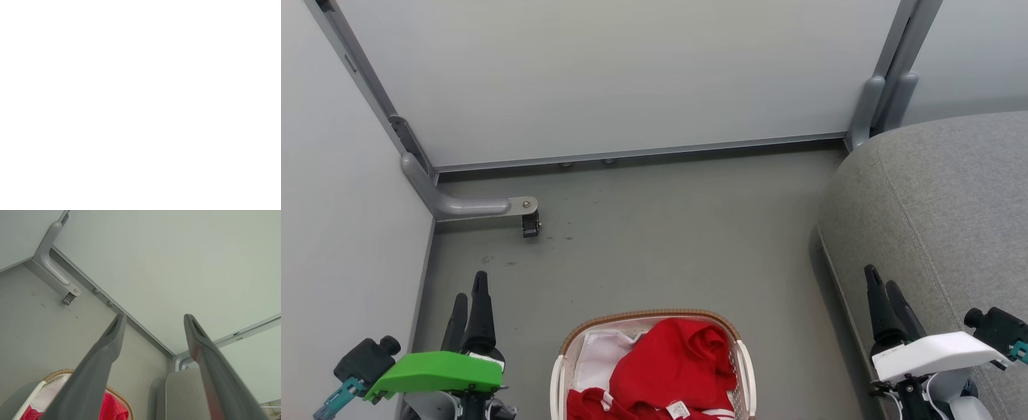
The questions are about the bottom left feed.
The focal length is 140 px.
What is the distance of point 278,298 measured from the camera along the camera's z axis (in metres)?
0.599

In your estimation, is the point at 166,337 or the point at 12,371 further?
the point at 166,337

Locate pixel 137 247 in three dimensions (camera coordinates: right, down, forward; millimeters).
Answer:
(-13, -272, 567)

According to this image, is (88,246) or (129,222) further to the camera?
(88,246)

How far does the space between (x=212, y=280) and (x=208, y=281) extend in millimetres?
17

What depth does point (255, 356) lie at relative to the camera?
33.76 inches

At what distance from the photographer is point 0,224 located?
280mm

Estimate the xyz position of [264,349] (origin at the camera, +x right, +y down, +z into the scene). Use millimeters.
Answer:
(762, 211, 805)

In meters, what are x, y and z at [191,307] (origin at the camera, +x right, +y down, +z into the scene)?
(0.259, -0.040, 0.707)

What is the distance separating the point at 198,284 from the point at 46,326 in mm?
635

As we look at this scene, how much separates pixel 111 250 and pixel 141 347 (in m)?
0.553

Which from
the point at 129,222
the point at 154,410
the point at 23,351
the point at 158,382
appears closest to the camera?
the point at 23,351

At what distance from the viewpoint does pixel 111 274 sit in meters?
0.658

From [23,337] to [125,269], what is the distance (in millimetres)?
445

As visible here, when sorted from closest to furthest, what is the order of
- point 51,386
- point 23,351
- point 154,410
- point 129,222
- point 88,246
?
point 51,386
point 23,351
point 129,222
point 88,246
point 154,410

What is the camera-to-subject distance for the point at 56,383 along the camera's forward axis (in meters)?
0.366

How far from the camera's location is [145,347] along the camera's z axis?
0.892 metres

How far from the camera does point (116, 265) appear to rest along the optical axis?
628 mm

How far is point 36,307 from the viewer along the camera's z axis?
530 mm

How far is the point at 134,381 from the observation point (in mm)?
702

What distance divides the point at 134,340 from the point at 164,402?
1.155 feet

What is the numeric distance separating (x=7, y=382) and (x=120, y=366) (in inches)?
15.64

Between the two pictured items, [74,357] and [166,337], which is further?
[166,337]
